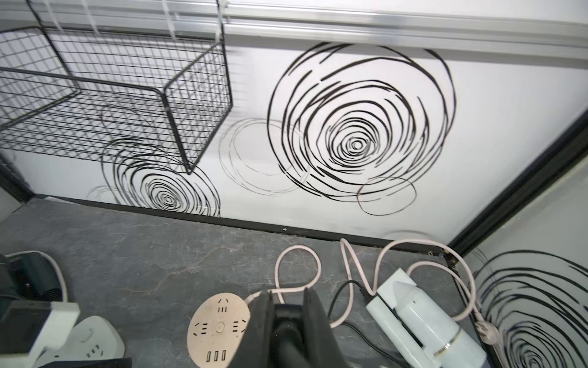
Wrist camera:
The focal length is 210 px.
the point at x=440, y=151 depth estimate: 38 centimeters.
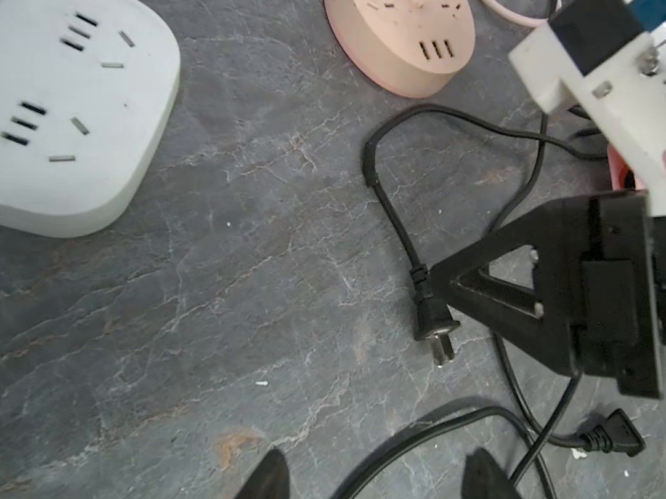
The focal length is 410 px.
the point at x=169, y=288 depth estimate: 19 centimeters.
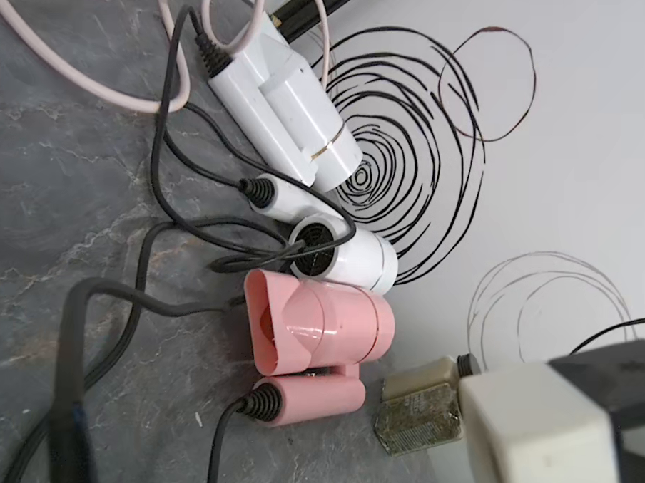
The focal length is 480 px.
the point at x=478, y=316 depth estimate: 60 centimeters.
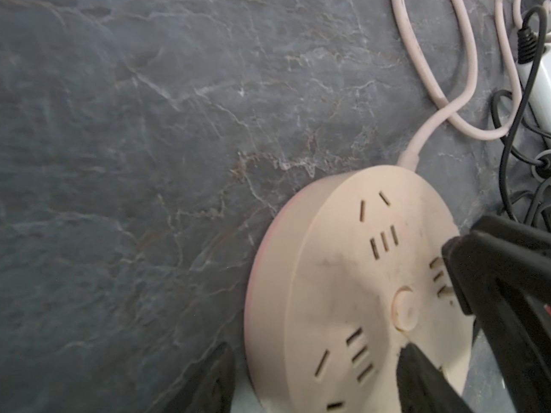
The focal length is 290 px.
the point at x=336, y=27 depth estimate: 14 centimeters.
